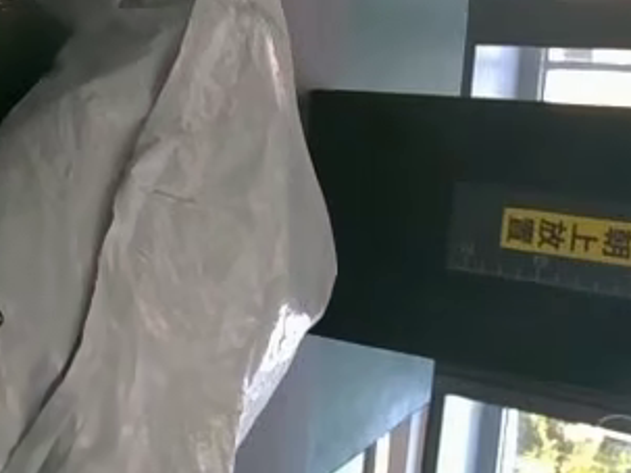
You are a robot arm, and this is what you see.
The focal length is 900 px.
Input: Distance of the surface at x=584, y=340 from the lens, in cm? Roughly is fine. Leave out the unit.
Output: 43
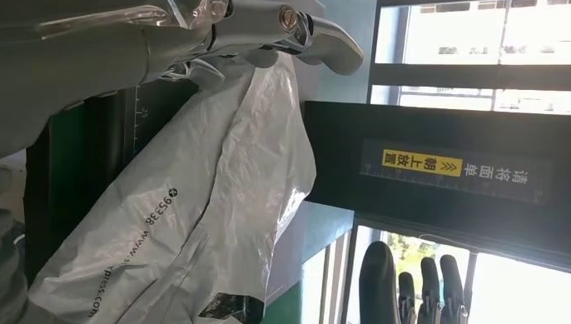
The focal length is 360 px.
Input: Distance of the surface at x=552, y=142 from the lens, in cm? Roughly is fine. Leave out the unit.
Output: 35
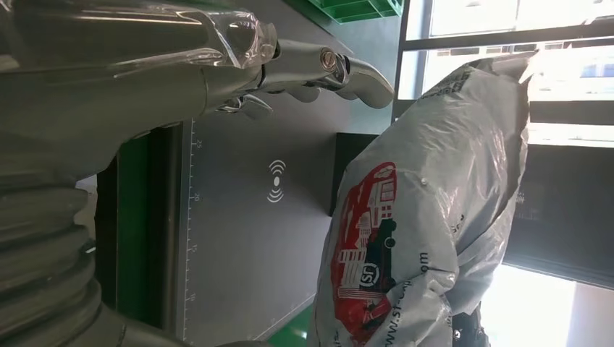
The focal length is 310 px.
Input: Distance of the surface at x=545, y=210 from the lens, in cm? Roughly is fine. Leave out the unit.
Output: 35
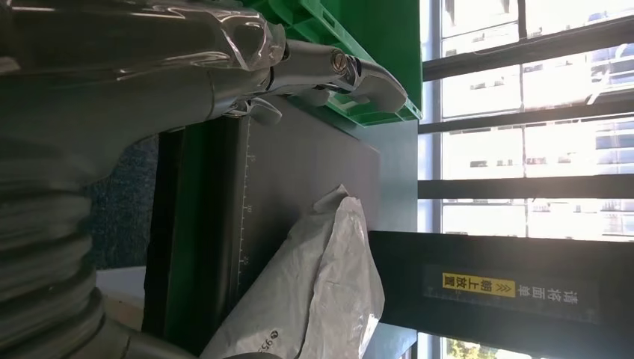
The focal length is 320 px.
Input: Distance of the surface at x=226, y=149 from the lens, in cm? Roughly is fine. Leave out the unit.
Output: 27
